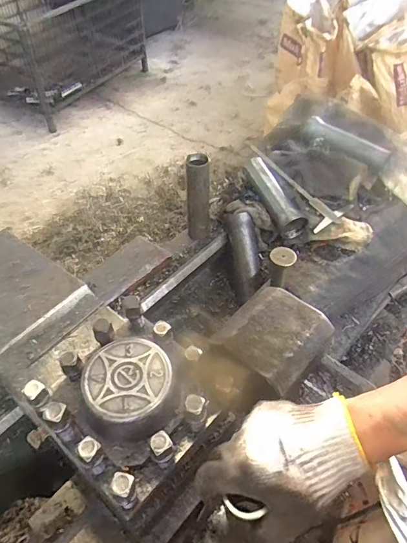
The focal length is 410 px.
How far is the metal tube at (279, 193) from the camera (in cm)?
84.5
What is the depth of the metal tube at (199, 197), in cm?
81.3
